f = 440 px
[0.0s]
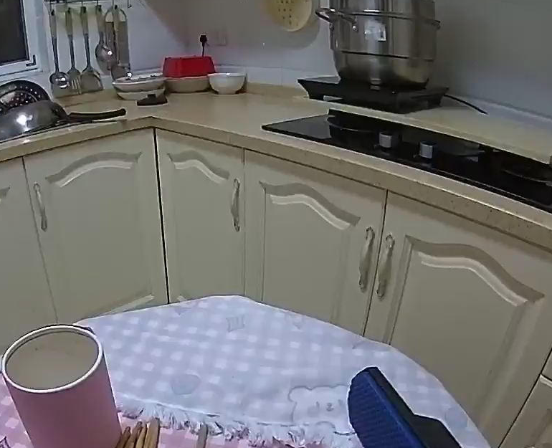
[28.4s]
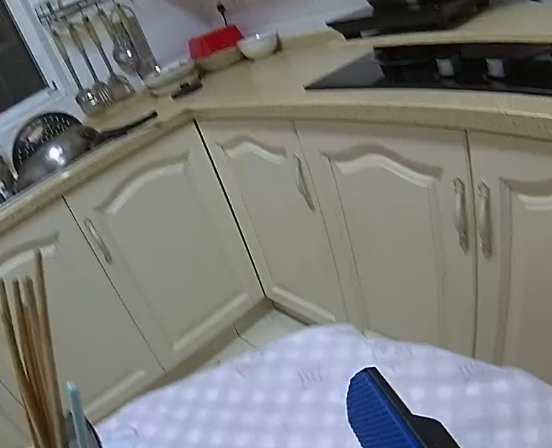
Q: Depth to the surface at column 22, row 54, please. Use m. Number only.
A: 1.432
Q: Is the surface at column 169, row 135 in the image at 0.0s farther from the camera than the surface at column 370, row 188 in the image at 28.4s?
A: yes
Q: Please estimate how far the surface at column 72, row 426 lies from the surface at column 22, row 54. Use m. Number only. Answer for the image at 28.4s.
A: 1.675
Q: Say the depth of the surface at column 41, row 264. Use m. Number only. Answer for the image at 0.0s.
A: 1.185
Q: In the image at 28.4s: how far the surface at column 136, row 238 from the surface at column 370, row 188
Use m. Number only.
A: 0.664
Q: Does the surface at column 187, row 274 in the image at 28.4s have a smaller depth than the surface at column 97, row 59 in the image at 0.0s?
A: yes
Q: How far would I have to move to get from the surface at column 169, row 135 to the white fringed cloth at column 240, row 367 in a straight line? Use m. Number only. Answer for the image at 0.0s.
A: 0.991
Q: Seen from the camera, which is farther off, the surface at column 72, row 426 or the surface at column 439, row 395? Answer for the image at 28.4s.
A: surface at column 439, row 395
